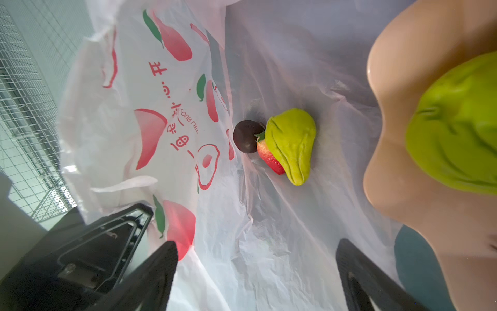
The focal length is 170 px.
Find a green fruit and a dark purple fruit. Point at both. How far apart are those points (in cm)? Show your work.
Green fruit: pixel (457, 128), depth ≈ 8.4 cm
Dark purple fruit: pixel (245, 136), depth ≈ 30.5 cm
Offset in the image plane ≈ 11.5 cm
Depth offset = 30.5 − 8.4 = 22.1 cm
Distance = √(offset in the image plane² + depth offset²) = √(11.5² + 22.1²) = 24.9 cm
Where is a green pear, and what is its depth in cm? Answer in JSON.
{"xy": [293, 143], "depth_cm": 22.0}
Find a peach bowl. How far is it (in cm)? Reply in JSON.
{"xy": [403, 188], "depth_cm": 13.3}
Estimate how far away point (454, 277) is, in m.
0.120
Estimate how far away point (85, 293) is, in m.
0.140
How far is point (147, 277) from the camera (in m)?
0.072
